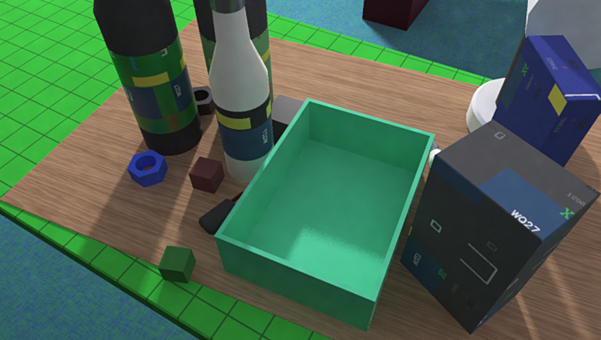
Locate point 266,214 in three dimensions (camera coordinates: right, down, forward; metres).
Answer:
(-0.039, 0.050, 0.498)

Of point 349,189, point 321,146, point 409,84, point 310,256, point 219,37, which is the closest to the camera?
point 219,37

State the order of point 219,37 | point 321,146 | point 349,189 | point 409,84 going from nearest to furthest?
1. point 219,37
2. point 349,189
3. point 321,146
4. point 409,84

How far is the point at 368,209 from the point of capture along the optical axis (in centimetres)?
50.1

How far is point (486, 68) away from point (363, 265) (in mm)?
1606

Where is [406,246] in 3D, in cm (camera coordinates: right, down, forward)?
(10.4, 7.5, 43.3)

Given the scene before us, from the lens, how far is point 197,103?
59.7 centimetres

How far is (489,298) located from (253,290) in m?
0.218

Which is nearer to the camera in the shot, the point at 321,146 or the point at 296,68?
the point at 321,146

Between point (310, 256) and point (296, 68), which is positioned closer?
point (310, 256)

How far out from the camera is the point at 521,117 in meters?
0.424

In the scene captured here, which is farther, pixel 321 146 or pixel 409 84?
pixel 409 84

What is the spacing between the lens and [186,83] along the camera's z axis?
20.05 inches

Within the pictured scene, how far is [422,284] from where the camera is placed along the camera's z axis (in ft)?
1.451

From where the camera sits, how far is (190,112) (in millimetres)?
535

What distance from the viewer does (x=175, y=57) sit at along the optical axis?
475 mm

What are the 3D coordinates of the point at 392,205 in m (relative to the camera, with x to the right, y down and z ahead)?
(0.105, 0.040, 0.504)

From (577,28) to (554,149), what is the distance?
0.123 metres

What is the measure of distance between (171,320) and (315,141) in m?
0.273

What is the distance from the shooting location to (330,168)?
0.541m

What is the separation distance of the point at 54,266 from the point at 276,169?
3.401ft

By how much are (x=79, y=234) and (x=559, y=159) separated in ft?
1.632

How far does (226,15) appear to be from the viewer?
1.249ft
